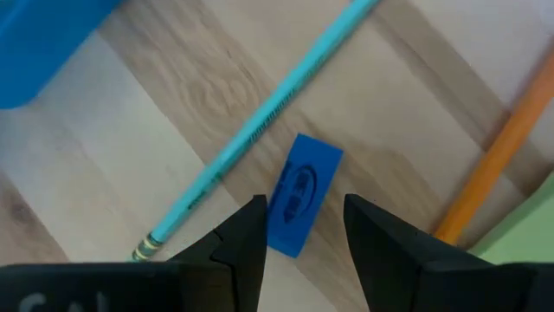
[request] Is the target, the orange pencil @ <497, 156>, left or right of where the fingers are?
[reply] For the orange pencil @ <497, 156>, it's right.
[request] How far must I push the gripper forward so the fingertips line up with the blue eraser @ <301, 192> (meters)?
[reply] 0.008 meters.
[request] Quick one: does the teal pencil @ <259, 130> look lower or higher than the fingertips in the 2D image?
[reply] In the 2D image, the teal pencil @ <259, 130> appears higher than the fingertips.
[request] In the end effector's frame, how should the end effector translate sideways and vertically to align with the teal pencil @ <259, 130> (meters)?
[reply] Shift 0.019 meters left and 0.025 meters up.
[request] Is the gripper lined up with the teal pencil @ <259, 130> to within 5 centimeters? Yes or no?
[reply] Yes
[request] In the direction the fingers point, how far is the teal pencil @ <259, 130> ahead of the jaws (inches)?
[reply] 0.9 inches or so.
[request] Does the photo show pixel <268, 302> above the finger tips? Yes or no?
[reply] No.
